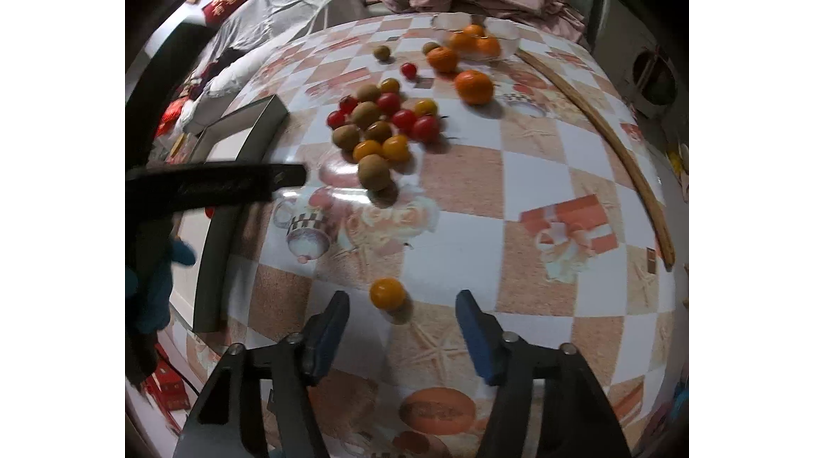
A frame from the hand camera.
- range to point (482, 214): 0.143 meters
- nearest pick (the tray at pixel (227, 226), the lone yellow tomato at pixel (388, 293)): the lone yellow tomato
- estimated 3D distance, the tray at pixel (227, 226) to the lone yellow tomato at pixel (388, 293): 0.181 meters
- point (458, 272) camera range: 0.136 meters
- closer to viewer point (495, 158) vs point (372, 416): point (372, 416)
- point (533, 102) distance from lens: 0.164 meters
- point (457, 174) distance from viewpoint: 0.154 meters
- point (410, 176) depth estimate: 0.160 meters
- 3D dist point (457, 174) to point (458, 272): 0.073 meters
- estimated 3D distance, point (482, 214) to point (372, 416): 0.165 meters
